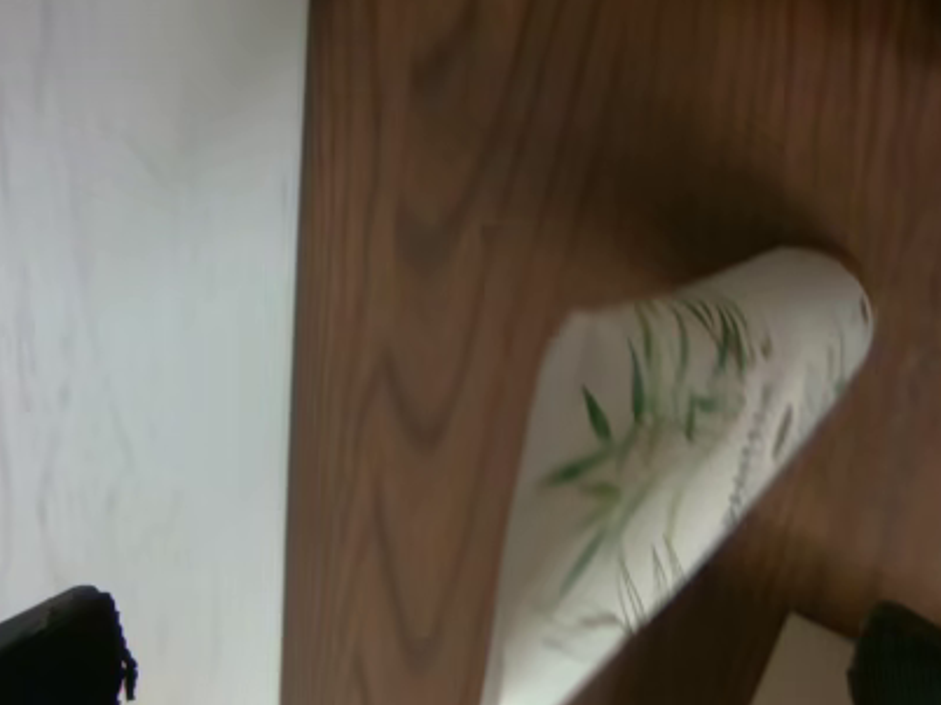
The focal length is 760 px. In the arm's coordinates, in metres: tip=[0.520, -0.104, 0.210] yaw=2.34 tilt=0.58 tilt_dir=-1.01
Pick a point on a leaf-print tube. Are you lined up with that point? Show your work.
Leaf-print tube: pixel (696, 375)
Where the gripper would land: (544, 591)
Offset right in the image ≈ 0.011 m
Offset up in the image ≈ 0.027 m
Image right, in the arm's axes = (cos(yaw), sin(yaw)) = (cos(2.34), sin(2.34)) = (-0.696, 0.718)
Image up, in the arm's axes = (-sin(yaw), cos(yaw)) = (-0.718, -0.696)
Move = offset right × image right + offset up × image up = 0.011 × (-0.696, 0.718) + 0.027 × (-0.718, -0.696) = (-0.027, -0.011) m
Target = tip + move = (0.520, -0.104) + (-0.027, -0.011) = (0.493, -0.115) m
Length of the move = √((-0.027)² + (-0.011)²) = 0.029 m
Lined up (within 0.02 m)? 0.029 ≥ 0.02, so no
